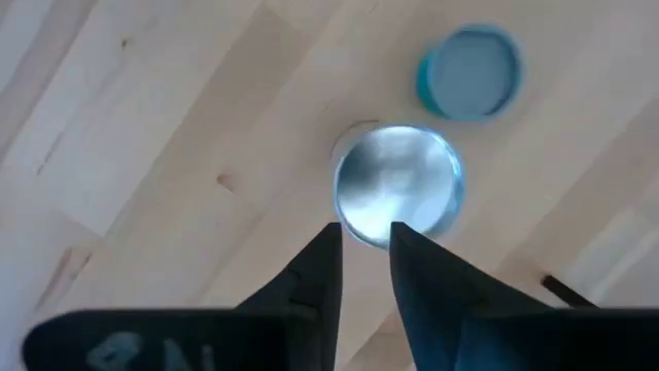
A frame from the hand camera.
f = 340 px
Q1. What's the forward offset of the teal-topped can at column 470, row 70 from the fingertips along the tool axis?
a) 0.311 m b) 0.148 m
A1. b

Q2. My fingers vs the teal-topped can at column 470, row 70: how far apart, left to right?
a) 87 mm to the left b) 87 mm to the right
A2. b

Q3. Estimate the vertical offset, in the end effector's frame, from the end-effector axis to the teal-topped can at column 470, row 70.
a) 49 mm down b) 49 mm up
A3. b

